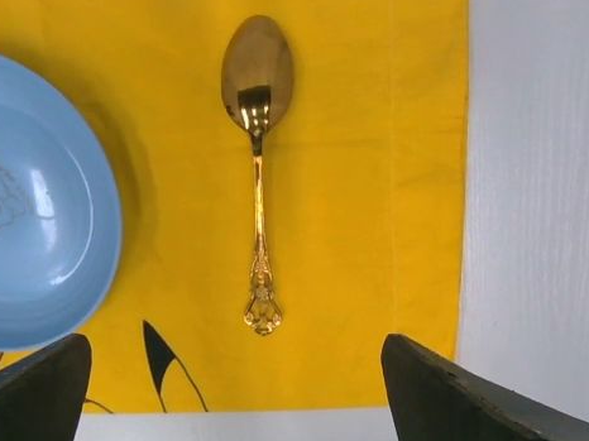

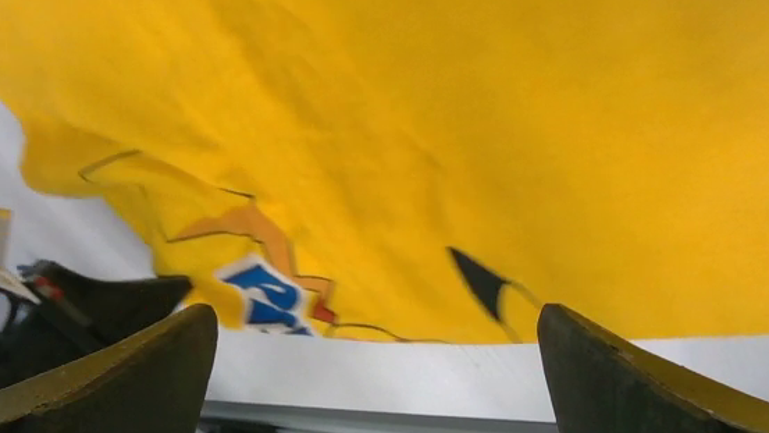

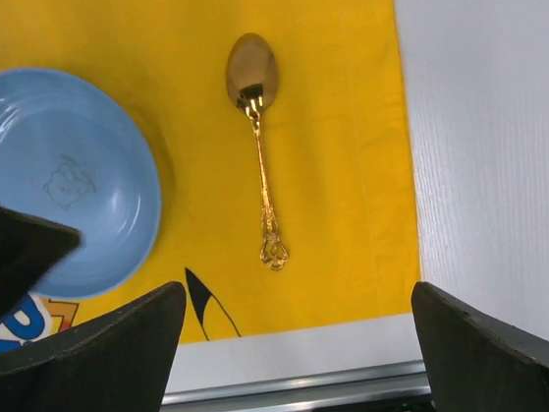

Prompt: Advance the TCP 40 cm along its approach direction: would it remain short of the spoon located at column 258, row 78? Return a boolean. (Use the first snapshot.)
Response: false

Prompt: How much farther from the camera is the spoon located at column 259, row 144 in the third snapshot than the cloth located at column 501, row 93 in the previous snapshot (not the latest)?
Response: 11.1 cm

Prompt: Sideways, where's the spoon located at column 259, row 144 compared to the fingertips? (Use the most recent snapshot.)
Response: left 3.5 cm

